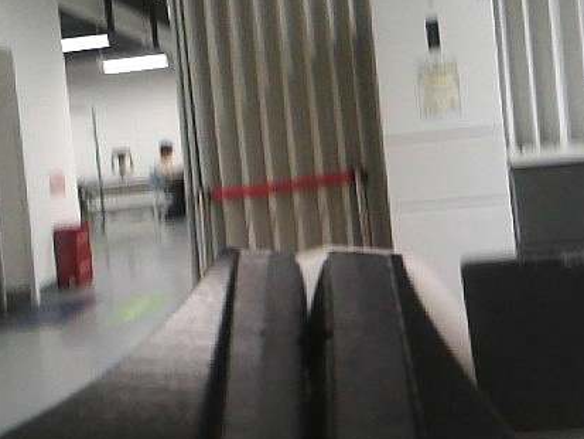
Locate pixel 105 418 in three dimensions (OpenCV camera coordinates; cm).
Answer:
(-1.9, 2.0, 7.5)

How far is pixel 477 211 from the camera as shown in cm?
328.6

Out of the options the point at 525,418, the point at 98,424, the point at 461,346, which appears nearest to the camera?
the point at 98,424

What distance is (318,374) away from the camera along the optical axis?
0.087 meters

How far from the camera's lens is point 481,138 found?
10.613 feet

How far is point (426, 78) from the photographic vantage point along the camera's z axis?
10.617 ft

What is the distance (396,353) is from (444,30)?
3.311 m

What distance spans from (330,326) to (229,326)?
13mm

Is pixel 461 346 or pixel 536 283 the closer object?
pixel 536 283

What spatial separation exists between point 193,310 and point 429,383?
0.104ft

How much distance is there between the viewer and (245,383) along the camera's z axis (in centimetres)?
8.5

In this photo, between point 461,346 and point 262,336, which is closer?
point 262,336

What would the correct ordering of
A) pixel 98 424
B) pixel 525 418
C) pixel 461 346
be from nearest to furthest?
pixel 98 424
pixel 525 418
pixel 461 346

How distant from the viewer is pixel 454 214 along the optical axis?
3.304 meters

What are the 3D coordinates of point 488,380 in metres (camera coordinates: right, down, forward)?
(0.236, 0.191, 0.856)

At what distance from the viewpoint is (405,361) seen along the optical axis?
87mm

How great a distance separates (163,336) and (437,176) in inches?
129.43

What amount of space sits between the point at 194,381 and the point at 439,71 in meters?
3.300

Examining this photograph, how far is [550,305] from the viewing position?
851mm

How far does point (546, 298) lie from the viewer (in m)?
0.851

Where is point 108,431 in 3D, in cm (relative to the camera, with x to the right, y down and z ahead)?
(-1.8, 2.1, 7.3)

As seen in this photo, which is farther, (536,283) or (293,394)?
(536,283)
